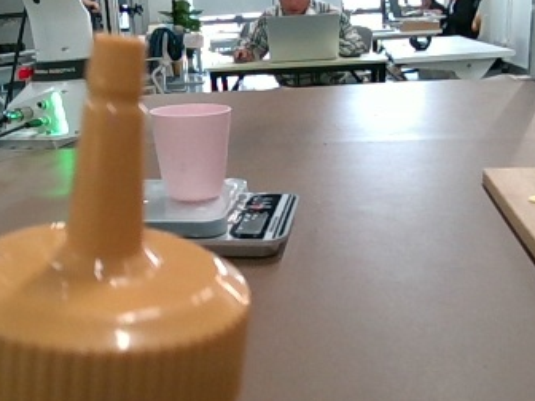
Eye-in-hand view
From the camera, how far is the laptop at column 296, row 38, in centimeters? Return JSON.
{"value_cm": 275.9}
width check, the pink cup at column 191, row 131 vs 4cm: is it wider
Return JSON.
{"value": true}
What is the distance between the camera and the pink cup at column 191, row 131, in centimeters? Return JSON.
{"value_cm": 54.9}
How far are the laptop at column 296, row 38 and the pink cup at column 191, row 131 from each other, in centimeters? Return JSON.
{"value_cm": 233.0}
